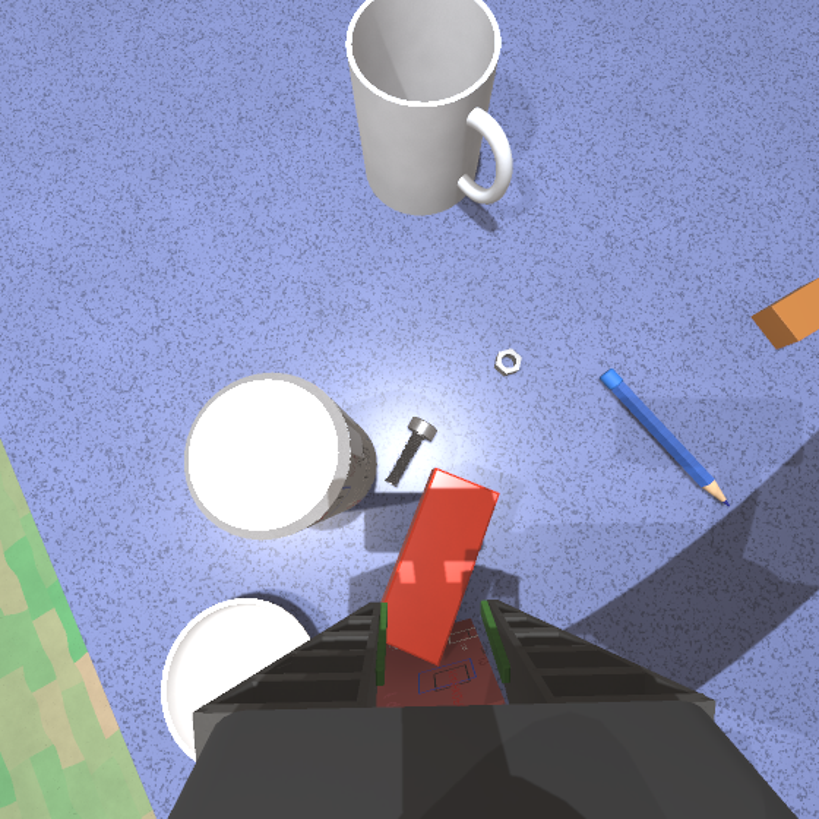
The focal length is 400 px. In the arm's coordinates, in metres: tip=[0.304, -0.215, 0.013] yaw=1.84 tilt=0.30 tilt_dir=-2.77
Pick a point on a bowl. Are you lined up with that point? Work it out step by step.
Bowl: at (223, 657)
Going straight down, the gripper lands at: (426, 558)
Error right in the picture ≈ -0.128 m
Error up in the picture ≈ -0.068 m
Picture right, in the arm's axes = (cos(yaw), sin(yaw)) = (cos(1.84), sin(1.84)) = (-0.266, 0.964)
Picture up, in the arm's axes = (-sin(yaw), cos(yaw)) = (-0.964, -0.266)
Move = error right · picture right + error up · picture up = -0.128 · (-0.266, 0.964) + (-0.068) · (-0.964, -0.266) = (0.100, -0.105) m
Goal = tip + move = (0.304, -0.215) + (0.100, -0.105) = (0.404, -0.320) m
Length of the move = √(0.100² + (-0.105)²) = 0.145 m
Lined up (within 0.02 m)? 0.145 ≥ 0.02, so no
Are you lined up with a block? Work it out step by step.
Block: at (436, 563)
Going straight down, the gripper lands at: (426, 558)
Error right in the picture ≈ 0.005 m
Error up in the picture ≈ -0.002 m
Picture right, in the arm's axes = (cos(yaw), sin(yaw)) = (cos(1.84), sin(1.84)) = (-0.266, 0.964)
Picture up, in the arm's axes = (-sin(yaw), cos(yaw)) = (-0.964, -0.266)
Move = error right · picture right + error up · picture up = 0.005 · (-0.266, 0.964) + (-0.002) · (-0.964, -0.266) = (0.001, 0.005) m
Goal = tip + move = (0.304, -0.215) + (0.001, 0.005) = (0.305, -0.210) m
Length of the move = √(0.001² + 0.005²) = 0.005 m
Lined up (within 0.02 m)? 0.005 < 0.02, so yes
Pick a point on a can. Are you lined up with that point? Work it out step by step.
Can: at (275, 458)
Going straight down, the gripper lands at: (426, 558)
Error right in the picture ≈ -0.059 m
Error up in the picture ≈ 0.049 m
Picture right, in the arm's axes = (cos(yaw), sin(yaw)) = (cos(1.84), sin(1.84)) = (-0.266, 0.964)
Picture up, in the arm's axes = (-sin(yaw), cos(yaw)) = (-0.964, -0.266)
Move = error right · picture right + error up · picture up = -0.059 · (-0.266, 0.964) + 0.049 · (-0.964, -0.266) = (-0.032, -0.070) m
Goal = tip + move = (0.304, -0.215) + (-0.032, -0.070) = (0.272, -0.285) m
Length of the move = √((-0.032)² + (-0.070)²) = 0.077 m
Lined up (within 0.02 m)? 0.077 ≥ 0.02, so no
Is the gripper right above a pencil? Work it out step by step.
Pencil: at (661, 433)
Going straight down, the gripper lands at: (426, 558)
Error right in the picture ≈ 0.158 m
Error up in the picture ≈ 0.068 m
Picture right, in the arm's axes = (cos(yaw), sin(yaw)) = (cos(1.84), sin(1.84)) = (-0.266, 0.964)
Picture up, in the arm's axes = (-sin(yaw), cos(yaw)) = (-0.964, -0.266)
Move = error right · picture right + error up · picture up = 0.158 · (-0.266, 0.964) + 0.068 · (-0.964, -0.266) = (-0.108, 0.134) m
Goal = tip + move = (0.304, -0.215) + (-0.108, 0.134) = (0.196, -0.081) m
Length of the move = √((-0.108)² + 0.134²) = 0.172 m
Lined up (within 0.02 m)? 0.172 ≥ 0.02, so no
